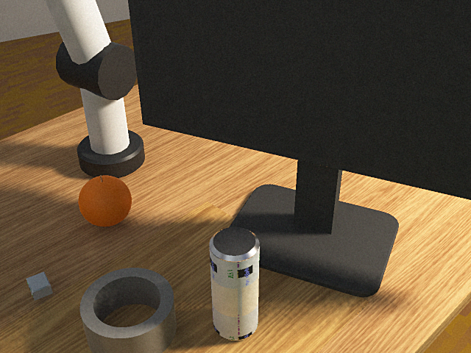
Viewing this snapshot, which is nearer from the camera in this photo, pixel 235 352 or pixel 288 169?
pixel 235 352

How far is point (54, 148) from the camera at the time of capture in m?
1.008

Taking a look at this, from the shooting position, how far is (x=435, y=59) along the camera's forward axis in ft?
1.977

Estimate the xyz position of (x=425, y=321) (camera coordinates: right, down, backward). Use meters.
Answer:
(0.226, 0.173, -0.695)

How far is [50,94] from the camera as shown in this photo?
2.943 m

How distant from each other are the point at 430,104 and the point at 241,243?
25.4 cm

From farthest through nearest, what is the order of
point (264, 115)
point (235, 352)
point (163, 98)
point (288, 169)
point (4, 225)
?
point (288, 169), point (4, 225), point (163, 98), point (264, 115), point (235, 352)

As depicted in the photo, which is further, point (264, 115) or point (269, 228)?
point (269, 228)

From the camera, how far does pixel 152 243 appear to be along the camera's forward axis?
0.809 meters

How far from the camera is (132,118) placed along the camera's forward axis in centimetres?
108.7

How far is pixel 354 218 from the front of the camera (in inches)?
32.79

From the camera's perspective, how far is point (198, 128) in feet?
2.572

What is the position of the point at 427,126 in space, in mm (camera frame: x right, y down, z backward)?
(214, -56, -647)

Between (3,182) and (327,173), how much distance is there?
522 millimetres

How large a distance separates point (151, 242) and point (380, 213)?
0.331 m

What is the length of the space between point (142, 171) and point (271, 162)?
8.42 inches

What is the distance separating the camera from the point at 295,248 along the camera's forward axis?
782 millimetres

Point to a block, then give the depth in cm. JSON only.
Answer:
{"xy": [39, 286], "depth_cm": 72.3}
